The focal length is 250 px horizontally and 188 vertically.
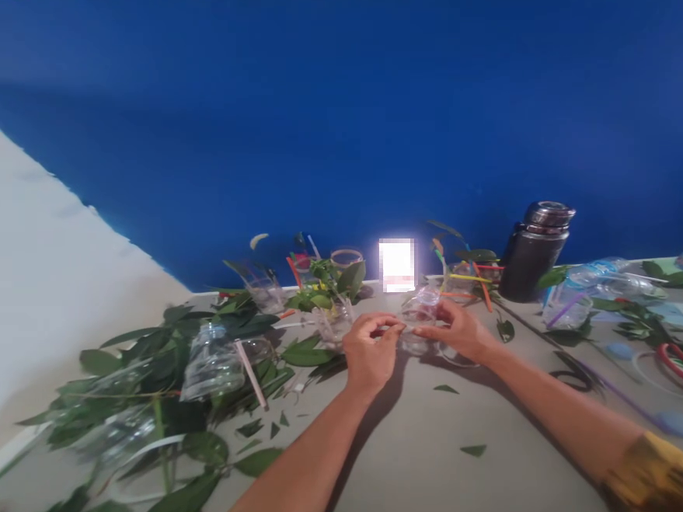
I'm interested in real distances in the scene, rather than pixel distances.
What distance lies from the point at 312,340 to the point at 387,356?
19.7 cm

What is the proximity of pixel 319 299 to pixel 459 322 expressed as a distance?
20.5 centimetres

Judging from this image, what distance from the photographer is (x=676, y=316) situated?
0.331 m

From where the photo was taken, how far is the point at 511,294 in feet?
1.513

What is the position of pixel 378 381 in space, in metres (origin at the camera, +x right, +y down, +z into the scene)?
(0.046, 0.206, 0.293)

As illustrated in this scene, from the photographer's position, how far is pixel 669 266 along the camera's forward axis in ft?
1.409

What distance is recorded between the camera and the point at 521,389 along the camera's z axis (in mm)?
250

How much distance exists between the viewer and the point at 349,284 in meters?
0.402

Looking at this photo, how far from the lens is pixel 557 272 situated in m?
0.352

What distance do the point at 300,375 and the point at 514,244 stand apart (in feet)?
1.530

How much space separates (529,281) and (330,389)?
440 millimetres

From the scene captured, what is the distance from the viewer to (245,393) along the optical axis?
0.397 meters

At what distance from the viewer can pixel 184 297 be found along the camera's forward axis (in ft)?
2.198

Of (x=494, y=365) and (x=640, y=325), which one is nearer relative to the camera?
(x=494, y=365)

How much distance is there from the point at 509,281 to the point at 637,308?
24.5 centimetres

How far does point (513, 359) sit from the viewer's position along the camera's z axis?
26.3cm

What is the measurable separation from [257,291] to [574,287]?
28.33 inches

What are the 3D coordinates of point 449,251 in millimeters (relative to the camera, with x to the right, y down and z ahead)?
(211, -12, 452)

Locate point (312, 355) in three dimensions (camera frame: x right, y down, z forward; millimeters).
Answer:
(-47, 227, 438)
